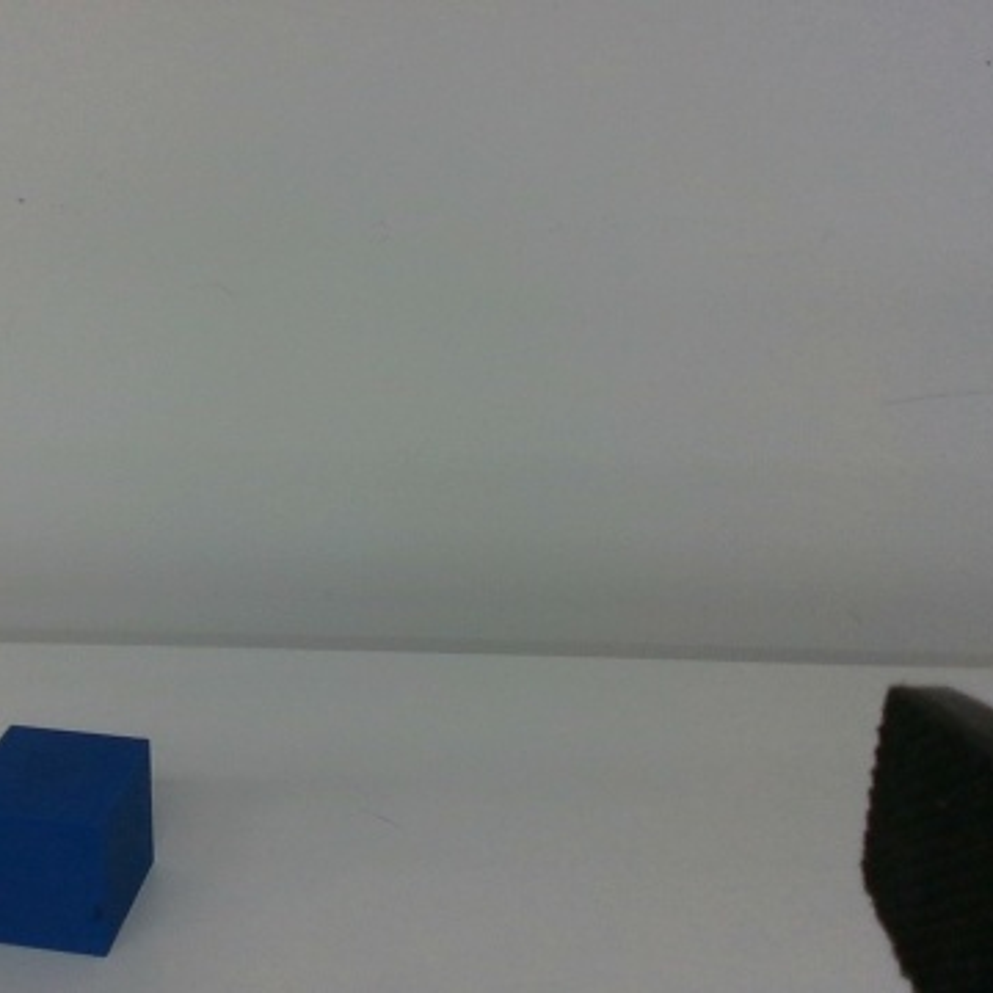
sideways offset of the blue cube from fingertips ... left by 10 cm
end effector approach offset of the blue cube ... 25 cm
